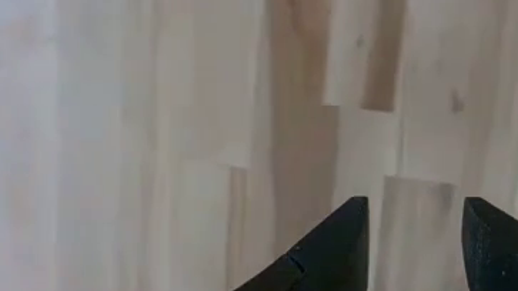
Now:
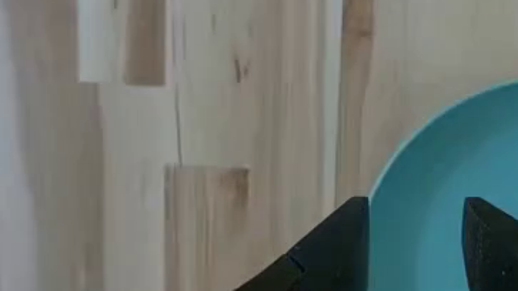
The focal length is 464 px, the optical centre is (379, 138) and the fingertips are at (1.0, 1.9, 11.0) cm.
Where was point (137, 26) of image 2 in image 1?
[376, 62]
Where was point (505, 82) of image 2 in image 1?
out of view
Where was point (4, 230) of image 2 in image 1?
[249, 217]
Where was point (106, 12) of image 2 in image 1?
[351, 49]
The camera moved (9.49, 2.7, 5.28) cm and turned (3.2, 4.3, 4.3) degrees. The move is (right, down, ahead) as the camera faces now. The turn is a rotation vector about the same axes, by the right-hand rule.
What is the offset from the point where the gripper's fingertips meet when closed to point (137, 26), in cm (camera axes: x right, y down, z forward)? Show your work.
Match in image 1: (376, 62)
Lens distortion: small
Corrected for the turn = (376, 62) rotated by (-3.2, -4.3, -4.3) degrees = (337, 90)
Parallax in x = 337 − 137 = 200 px
Pixels from centre = 337 − 379 = -42 px
Depth = (focal length × move right − pixels from centre × move ahead) ÷ parallax = (464 × 9.49 − (-42) × 5.28) ÷ 200 = (4403.36 − (-221.76)) ÷ 200 = 4625.12 ÷ 200 = 23.1 cm
Right of the camera ≈ -12.2 cm
Down from the camera ≈ -5.6 cm
Offset = (right, down, depth) − fingertips = (-12.2, -5.6, 23.1) − (1.0, 1.9, 11.0) = (-13.2, -7.5, 12.1) cm
Between the fingers? no
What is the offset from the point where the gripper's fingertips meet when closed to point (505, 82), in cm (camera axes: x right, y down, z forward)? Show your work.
Match in image 1: out of view, so can't triangulate
Depth by eye ≈ 22.0 cm
Right of the camera = (x − centre x) × depth ÷ focal length = (505 − 379) × 22.0 ÷ 464 = 6.0 cm
Down from the camera = (y − centre y) × depth ÷ focal length = (82 − 138) × 22.0 ÷ 464 = -2.7 cm
Offset = (right, down, depth) − fingertips = (6.0, -2.7, 22.0) − (1.0, 1.9, 11.0) = (5.0, -4.6, 11.0) cm
Between the fingers? no
